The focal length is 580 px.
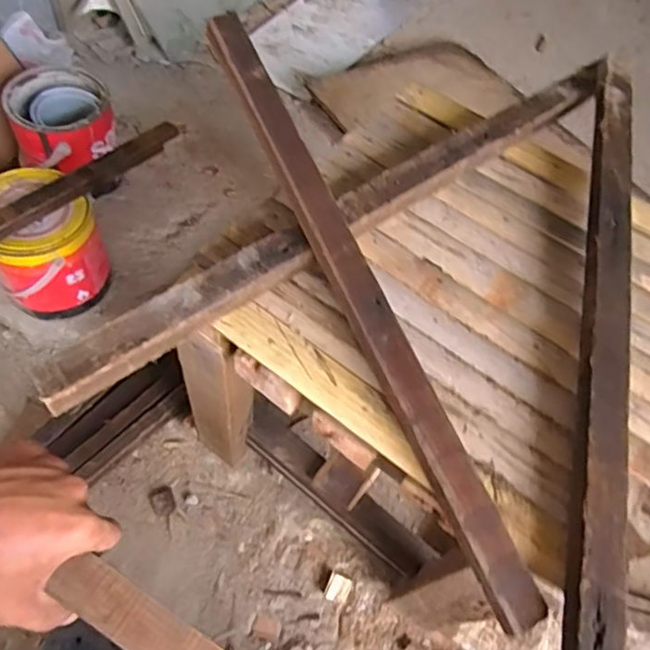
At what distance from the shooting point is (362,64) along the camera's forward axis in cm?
125.8

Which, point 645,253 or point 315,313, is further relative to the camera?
point 645,253

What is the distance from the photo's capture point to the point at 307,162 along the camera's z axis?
475mm

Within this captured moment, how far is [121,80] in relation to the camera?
1.20 metres

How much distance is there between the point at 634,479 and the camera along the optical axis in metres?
0.41

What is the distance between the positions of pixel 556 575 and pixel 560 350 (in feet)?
0.56

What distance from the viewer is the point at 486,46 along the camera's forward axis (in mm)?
1365

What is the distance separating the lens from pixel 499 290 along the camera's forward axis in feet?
1.60

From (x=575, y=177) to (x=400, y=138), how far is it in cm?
17.9

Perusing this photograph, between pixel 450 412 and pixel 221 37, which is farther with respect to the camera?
pixel 221 37

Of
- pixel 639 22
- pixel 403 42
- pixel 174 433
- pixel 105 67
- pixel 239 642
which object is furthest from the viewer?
pixel 639 22

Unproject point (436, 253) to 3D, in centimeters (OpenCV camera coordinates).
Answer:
(9.8, -6.3, 50.4)

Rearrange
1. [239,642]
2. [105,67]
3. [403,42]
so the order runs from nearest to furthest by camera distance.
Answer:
[239,642], [105,67], [403,42]

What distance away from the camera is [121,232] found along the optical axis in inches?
37.89

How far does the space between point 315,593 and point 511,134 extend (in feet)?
1.96

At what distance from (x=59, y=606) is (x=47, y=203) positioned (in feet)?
1.81

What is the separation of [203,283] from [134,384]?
415mm

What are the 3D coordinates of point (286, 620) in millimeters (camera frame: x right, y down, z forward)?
(-49, 375, 732)

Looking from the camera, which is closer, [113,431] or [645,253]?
[645,253]

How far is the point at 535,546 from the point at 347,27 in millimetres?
1282

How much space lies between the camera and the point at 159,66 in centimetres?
119.8

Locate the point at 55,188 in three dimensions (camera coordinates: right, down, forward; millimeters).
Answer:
(-351, -177, 757)

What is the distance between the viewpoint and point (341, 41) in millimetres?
1293
